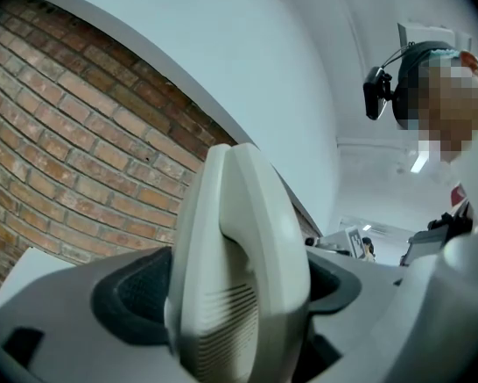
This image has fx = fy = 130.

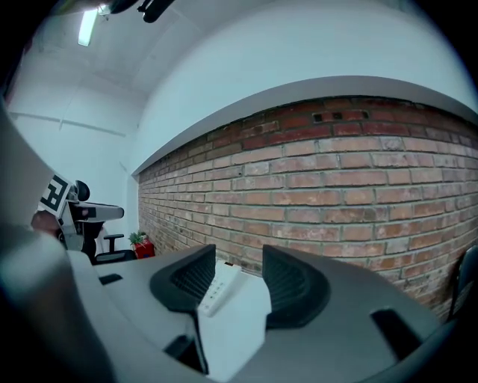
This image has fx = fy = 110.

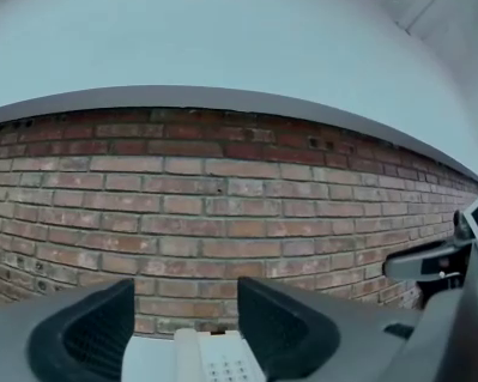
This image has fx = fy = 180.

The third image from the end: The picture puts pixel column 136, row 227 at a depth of 0.369 m.
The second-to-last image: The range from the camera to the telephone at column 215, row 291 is 0.280 m.
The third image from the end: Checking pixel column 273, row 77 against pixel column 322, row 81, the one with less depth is pixel column 273, row 77.
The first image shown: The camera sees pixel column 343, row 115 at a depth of 1.329 m.
